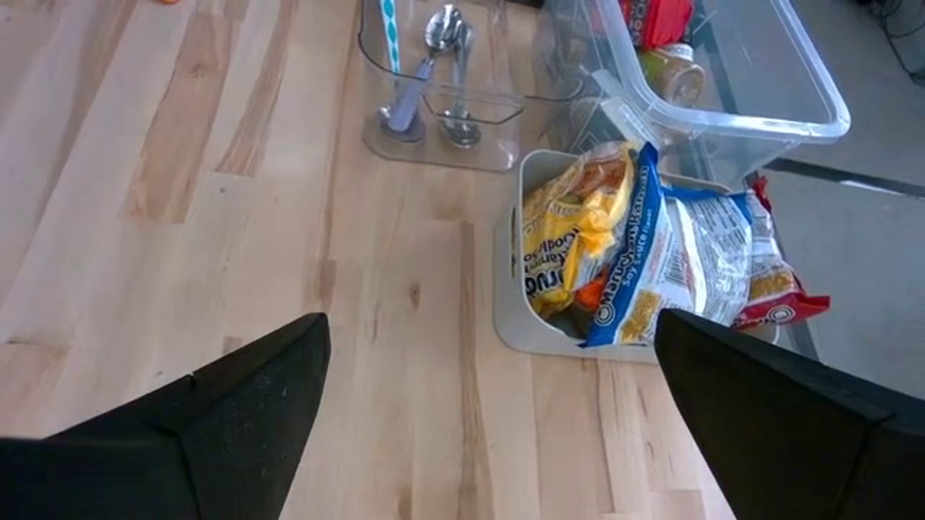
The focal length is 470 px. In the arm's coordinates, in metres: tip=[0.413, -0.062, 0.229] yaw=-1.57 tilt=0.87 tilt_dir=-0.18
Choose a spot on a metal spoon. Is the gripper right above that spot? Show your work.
Metal spoon: pixel (441, 31)
Going straight down, the gripper lands at: (401, 448)
Error right in the image ≈ 0.016 m
Error up in the image ≈ 0.392 m
Image right, in the arm's axes = (cos(yaw), sin(yaw)) = (cos(-1.57), sin(-1.57)) = (0.001, -1.000)
Image up, in the arm's axes = (-sin(yaw), cos(yaw)) = (1.000, 0.001)
Move = error right · image right + error up · image up = 0.016 · (0.001, -1.000) + 0.392 · (1.000, 0.001) = (0.392, -0.016) m
Target = tip + move = (0.413, -0.062) + (0.392, -0.016) = (0.805, -0.078) m
Length of the move = √(0.392² + (-0.016)²) = 0.392 m
Lined up (within 0.02 m)? 0.392 ≥ 0.02, so no
